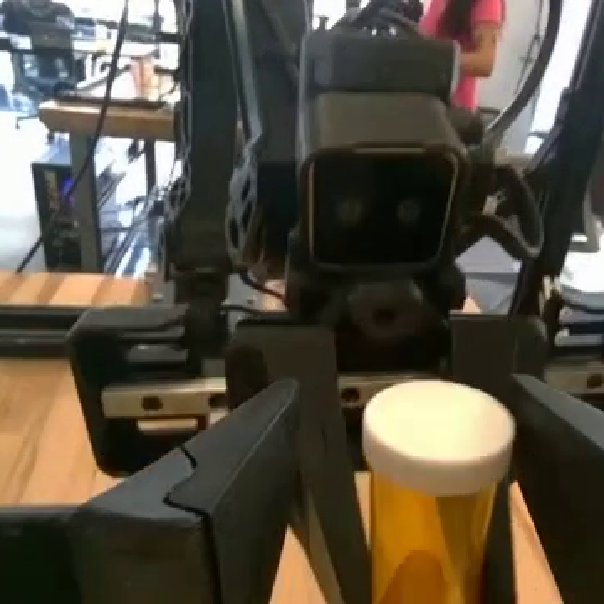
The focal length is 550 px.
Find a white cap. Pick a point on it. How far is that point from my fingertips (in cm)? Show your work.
Where the fingertips would meet: pixel (401, 402), depth ~ 11.0 cm
White cap: pixel (440, 426), depth ~ 9.0 cm
Ahead = object depth - fingertip depth = 9.0 - 11.0 = -2.0 cm
Right of the fingertips ~ 0.5 cm
Down from the fingertips ~ 0.1 cm
Distance = sqrt(ahead**2 + right**2 + down**2) = sqrt((-2.0)**2 + 0.5**2 + 0.1**2) = 2.1 cm
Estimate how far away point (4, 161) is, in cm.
348.6
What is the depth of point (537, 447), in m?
0.090
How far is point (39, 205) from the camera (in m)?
2.251
